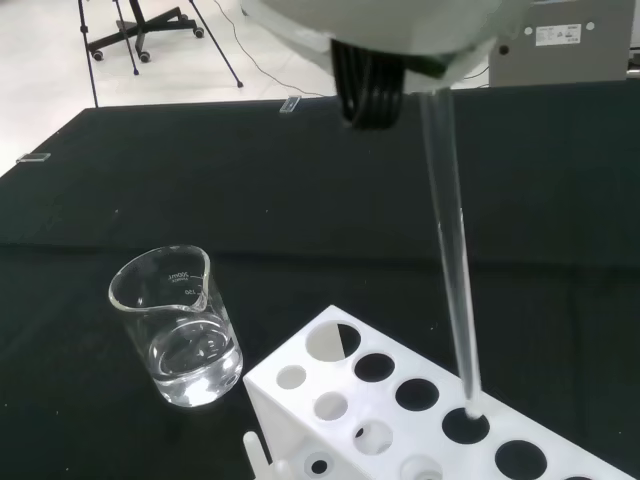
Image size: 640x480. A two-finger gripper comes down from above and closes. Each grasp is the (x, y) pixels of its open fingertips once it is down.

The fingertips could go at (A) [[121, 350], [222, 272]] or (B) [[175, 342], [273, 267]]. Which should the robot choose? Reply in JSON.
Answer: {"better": "A", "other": "finger_hits_object"}

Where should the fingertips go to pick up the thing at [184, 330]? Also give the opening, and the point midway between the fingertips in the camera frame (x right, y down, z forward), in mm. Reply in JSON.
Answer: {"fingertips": [[108, 336], [233, 282]], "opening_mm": 90, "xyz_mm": [-103, 46, 422]}

